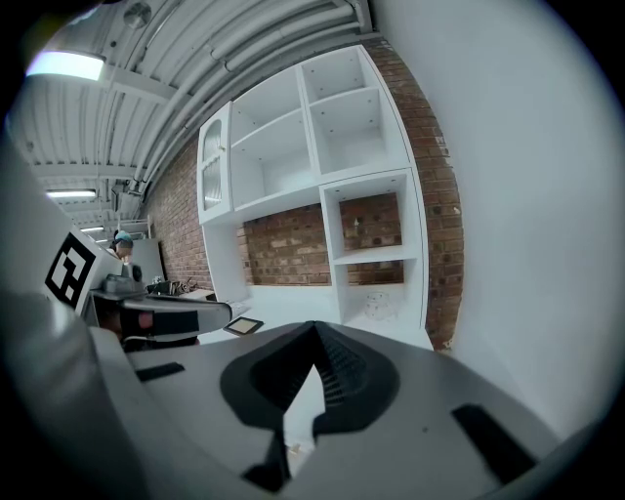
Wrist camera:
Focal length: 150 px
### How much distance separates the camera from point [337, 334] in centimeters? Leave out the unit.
9.3

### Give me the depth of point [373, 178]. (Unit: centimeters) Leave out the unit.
39.3

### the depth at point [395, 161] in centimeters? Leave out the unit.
36.1

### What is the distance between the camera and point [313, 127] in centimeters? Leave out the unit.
44.3

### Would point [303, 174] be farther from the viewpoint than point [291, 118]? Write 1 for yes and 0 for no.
1

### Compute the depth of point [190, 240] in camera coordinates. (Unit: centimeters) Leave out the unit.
135.6

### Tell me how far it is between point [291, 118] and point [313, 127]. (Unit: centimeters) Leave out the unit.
13.0

